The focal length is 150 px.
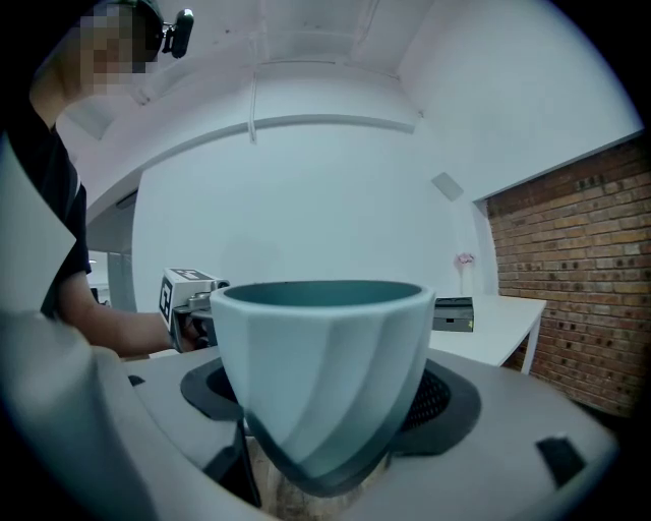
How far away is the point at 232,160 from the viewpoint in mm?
752

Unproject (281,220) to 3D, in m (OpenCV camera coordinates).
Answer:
(-0.240, -0.219, 0.772)

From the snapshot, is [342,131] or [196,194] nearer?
[196,194]

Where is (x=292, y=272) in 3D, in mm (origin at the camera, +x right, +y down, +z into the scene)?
(-176, 52, 767)

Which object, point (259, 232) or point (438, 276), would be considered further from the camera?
point (438, 276)

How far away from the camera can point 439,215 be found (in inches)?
35.84

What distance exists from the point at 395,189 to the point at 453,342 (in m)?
0.87

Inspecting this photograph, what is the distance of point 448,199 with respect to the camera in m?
0.93

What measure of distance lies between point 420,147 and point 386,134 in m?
0.31

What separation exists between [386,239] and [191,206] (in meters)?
1.17

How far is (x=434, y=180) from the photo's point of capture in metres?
0.89

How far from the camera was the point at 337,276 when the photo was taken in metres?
0.80

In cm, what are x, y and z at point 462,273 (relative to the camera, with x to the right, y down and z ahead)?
(95.7, 8.0, 87.9)

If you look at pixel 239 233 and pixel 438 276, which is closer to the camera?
pixel 239 233

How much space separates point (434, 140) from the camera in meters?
0.94

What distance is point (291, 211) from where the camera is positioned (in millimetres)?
782

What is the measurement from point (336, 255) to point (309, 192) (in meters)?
0.38

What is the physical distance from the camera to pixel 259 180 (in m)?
0.77

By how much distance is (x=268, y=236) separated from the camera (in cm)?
76.0

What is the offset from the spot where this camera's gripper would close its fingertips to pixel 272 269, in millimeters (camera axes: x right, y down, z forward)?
(-272, -16, 648)

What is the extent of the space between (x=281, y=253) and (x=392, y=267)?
61.4 centimetres

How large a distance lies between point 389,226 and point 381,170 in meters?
0.38

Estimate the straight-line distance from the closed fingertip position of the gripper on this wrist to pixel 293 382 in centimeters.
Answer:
5.6

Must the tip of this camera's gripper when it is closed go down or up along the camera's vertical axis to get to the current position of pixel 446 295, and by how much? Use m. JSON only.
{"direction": "down", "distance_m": 0.177}

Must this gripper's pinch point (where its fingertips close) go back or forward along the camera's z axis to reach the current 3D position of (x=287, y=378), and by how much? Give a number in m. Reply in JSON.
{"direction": "back", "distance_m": 0.055}
